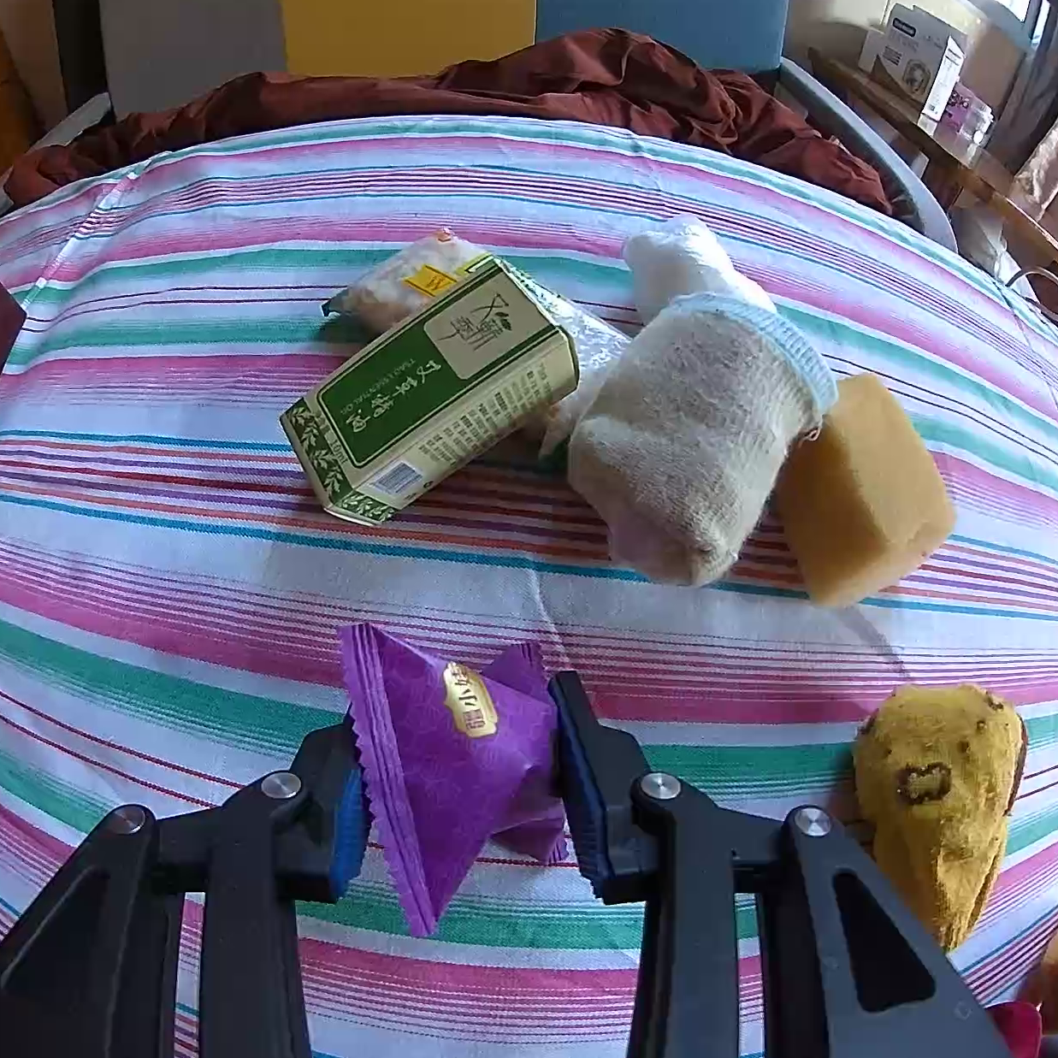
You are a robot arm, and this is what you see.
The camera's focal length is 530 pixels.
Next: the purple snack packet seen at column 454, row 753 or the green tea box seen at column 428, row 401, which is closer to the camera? The purple snack packet
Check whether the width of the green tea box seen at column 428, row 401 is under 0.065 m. Yes
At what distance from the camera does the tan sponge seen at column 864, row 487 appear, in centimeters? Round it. 11 cm
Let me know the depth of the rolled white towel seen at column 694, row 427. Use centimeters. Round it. 11 cm
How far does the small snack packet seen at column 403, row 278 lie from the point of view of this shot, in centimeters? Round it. 17 cm
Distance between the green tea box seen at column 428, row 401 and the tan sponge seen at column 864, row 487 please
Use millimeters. 119 mm
